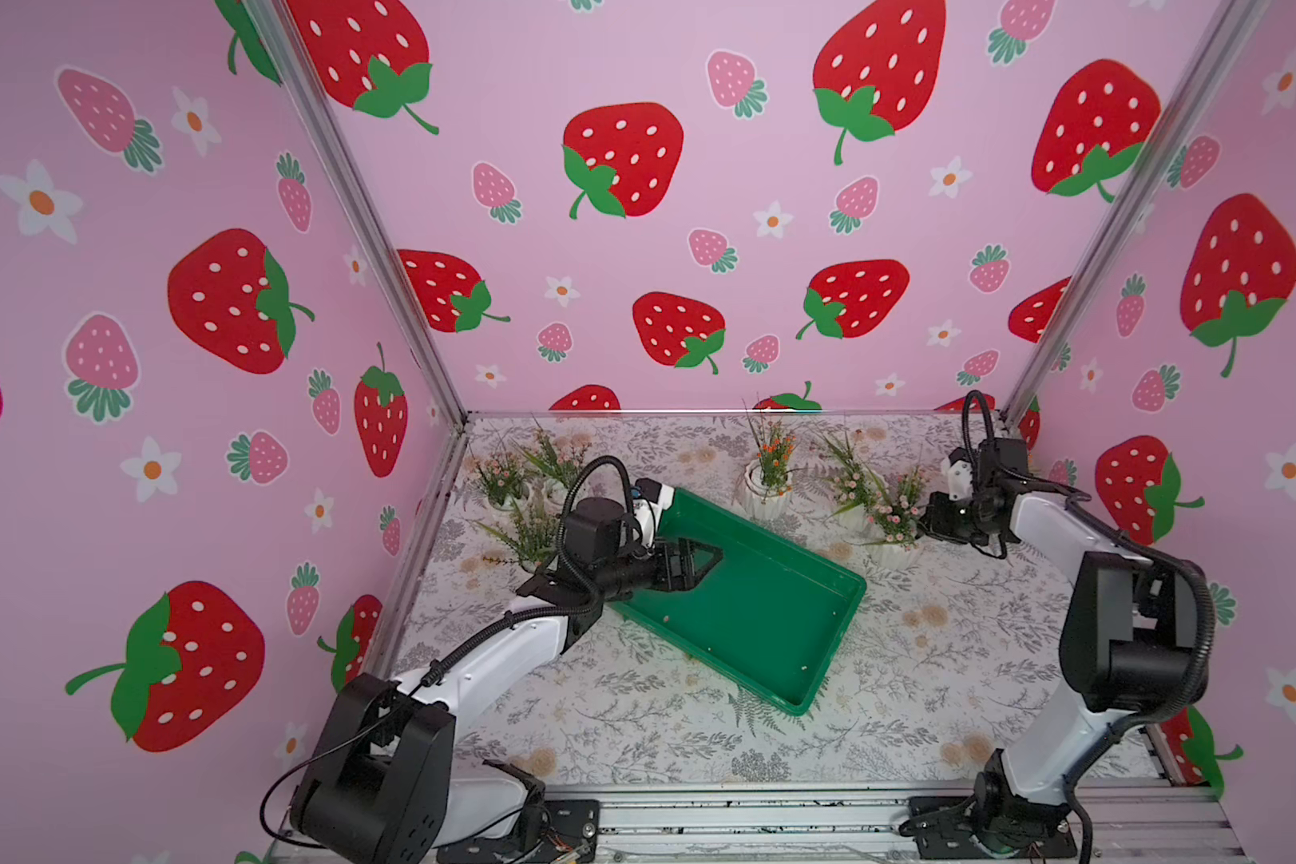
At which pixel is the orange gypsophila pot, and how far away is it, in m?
(767, 481), 1.043 m
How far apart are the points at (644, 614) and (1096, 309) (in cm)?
93.2
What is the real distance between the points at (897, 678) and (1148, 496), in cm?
47.7
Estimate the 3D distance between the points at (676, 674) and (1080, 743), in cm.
52.4
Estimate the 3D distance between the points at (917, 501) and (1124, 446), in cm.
33.9
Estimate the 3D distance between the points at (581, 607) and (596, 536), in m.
0.079
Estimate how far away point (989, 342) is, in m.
1.134
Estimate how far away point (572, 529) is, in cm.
66.2
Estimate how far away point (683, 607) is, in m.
0.905
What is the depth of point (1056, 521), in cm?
62.4
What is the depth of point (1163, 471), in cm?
85.6
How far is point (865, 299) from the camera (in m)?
1.078
